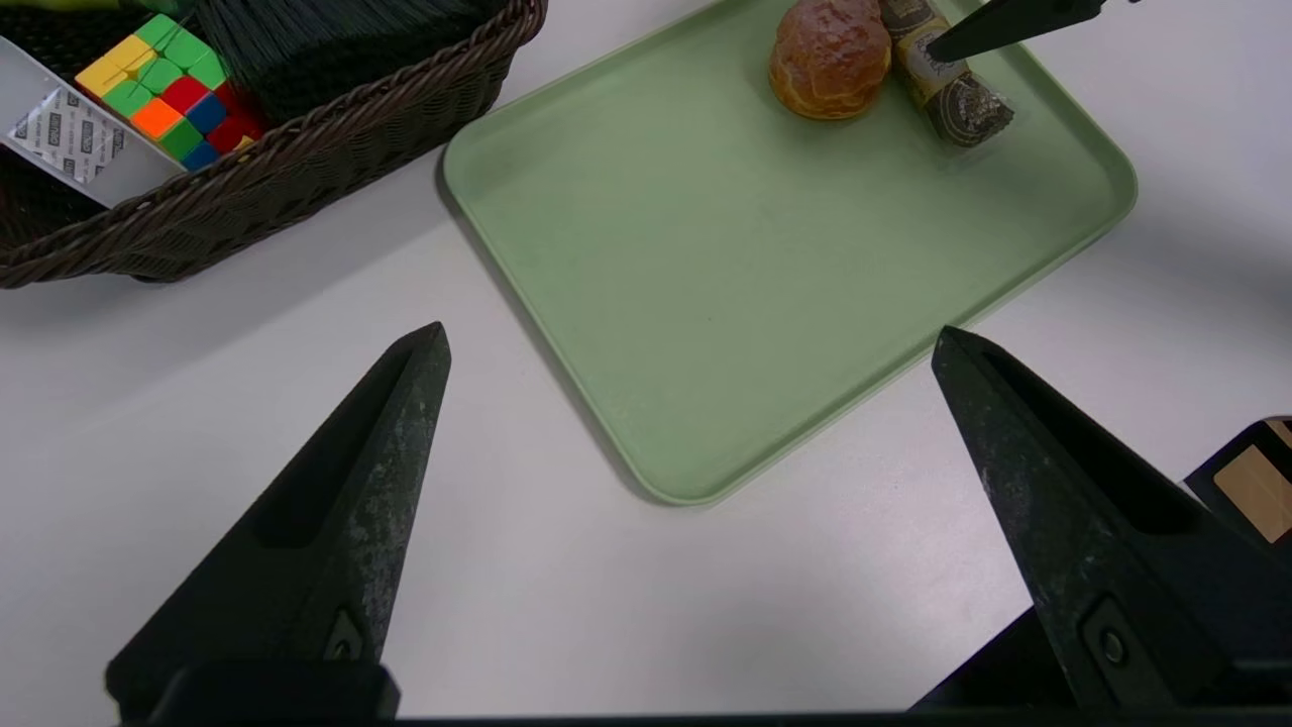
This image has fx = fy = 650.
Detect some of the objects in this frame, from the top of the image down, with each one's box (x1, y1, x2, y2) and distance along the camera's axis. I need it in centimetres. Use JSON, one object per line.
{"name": "green tray", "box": [444, 0, 1137, 505], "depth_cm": 39.0}
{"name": "brown wicker basket", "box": [0, 0, 547, 288], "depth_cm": 31.7}
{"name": "round brown bread bun", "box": [770, 0, 891, 120], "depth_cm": 38.0}
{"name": "brown snack package", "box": [880, 0, 1014, 148], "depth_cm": 39.6}
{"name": "black bristle brush", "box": [192, 0, 508, 126], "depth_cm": 32.3}
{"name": "colorful puzzle cube", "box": [77, 15, 261, 171], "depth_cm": 32.4}

